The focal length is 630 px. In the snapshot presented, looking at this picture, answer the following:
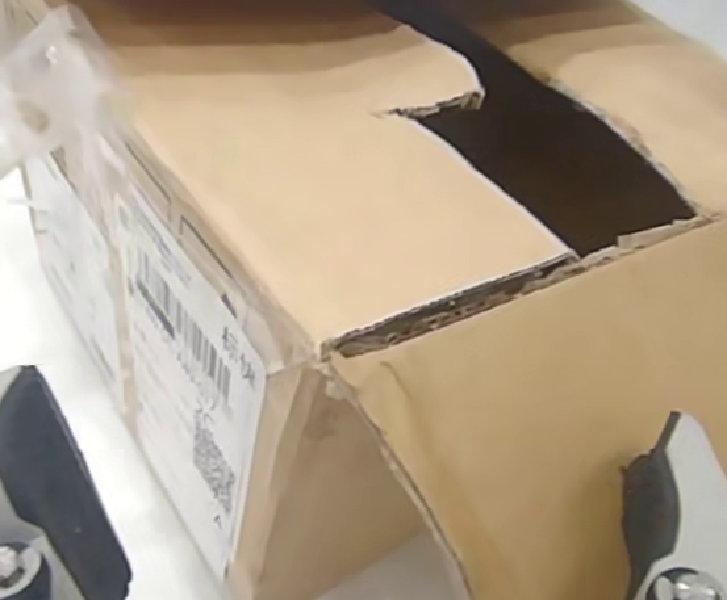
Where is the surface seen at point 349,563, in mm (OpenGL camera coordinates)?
(-5, -103, -234)

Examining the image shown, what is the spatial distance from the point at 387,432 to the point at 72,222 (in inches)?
6.97

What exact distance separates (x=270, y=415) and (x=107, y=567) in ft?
0.178

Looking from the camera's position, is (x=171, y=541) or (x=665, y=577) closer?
(x=665, y=577)

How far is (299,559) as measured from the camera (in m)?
0.198

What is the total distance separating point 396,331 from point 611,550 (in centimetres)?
6.3

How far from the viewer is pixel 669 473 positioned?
0.340 ft

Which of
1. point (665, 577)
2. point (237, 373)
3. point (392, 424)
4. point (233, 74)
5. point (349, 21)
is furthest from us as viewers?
point (349, 21)

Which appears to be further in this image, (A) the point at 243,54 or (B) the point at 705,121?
(B) the point at 705,121

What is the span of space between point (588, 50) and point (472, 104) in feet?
0.372

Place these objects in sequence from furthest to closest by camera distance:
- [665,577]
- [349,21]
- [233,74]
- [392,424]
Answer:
[349,21] > [233,74] > [392,424] > [665,577]

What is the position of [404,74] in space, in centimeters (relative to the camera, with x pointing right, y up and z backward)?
(1.3, 7.3, -21.6)

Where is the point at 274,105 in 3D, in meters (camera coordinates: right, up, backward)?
(-0.025, 0.054, -0.184)

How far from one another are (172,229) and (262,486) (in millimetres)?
70

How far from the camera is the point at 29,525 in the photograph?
8.1cm

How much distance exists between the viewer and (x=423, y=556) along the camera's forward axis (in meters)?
0.265

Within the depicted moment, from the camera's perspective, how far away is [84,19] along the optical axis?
0.616ft

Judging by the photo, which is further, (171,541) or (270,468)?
(171,541)

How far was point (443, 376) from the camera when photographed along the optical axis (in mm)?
126

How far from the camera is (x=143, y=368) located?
0.725 ft

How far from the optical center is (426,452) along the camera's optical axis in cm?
11.5

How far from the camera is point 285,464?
0.484 feet

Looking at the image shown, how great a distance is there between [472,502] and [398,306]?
4.3cm
